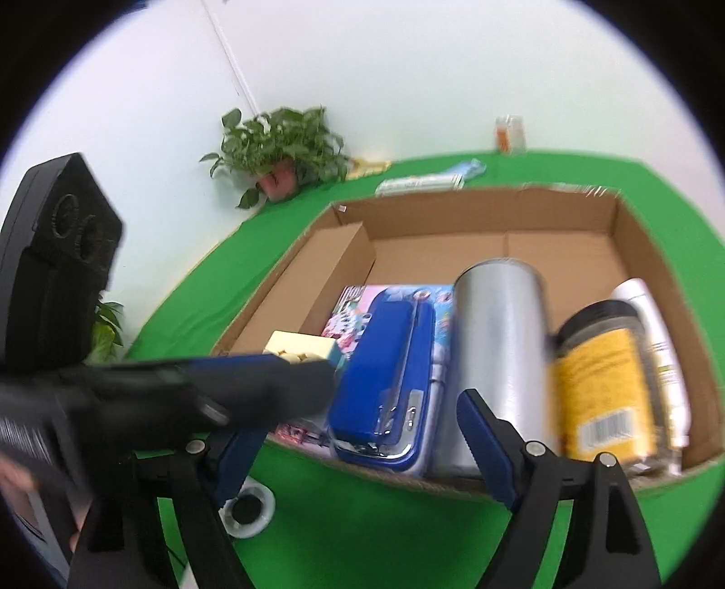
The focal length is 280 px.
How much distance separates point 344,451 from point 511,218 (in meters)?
0.365

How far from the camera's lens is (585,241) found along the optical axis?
0.282m

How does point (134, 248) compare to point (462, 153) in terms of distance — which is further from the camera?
point (462, 153)

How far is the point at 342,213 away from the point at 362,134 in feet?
1.859

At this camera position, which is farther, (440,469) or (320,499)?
(320,499)

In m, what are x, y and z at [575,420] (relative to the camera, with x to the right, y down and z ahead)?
(0.118, 0.061, 0.112)

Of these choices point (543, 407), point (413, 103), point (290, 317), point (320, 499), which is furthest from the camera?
point (413, 103)

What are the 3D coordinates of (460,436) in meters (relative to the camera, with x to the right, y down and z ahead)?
(0.049, 0.065, 0.125)

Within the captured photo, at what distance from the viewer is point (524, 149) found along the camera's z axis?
0.614m

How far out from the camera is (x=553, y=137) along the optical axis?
22.30 inches

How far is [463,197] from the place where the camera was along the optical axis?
1.140 feet

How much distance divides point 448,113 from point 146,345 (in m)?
1.026

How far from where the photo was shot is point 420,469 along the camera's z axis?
136 mm

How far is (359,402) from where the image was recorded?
0.146 metres

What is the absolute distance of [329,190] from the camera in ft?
2.594

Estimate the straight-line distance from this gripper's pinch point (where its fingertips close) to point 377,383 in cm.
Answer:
2.5

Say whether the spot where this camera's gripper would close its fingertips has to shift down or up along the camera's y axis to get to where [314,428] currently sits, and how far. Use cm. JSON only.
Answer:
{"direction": "down", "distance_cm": 4.0}

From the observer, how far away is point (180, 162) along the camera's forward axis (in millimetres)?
631

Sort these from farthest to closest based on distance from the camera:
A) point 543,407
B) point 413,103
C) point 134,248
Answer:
point 413,103
point 134,248
point 543,407

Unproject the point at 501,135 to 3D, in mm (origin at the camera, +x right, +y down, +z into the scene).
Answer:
(392, -496, 597)

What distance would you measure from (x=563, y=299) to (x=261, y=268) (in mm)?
522

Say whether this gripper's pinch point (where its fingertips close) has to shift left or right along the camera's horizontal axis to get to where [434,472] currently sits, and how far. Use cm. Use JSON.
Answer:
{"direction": "right", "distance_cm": 3.6}

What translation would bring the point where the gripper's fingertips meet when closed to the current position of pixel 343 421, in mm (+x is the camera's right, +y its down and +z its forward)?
(-11, 22, 9)

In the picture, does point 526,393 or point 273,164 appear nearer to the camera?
point 526,393

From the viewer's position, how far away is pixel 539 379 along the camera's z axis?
0.124 metres

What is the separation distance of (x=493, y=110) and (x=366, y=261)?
0.685 m

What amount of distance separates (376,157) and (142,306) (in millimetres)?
869
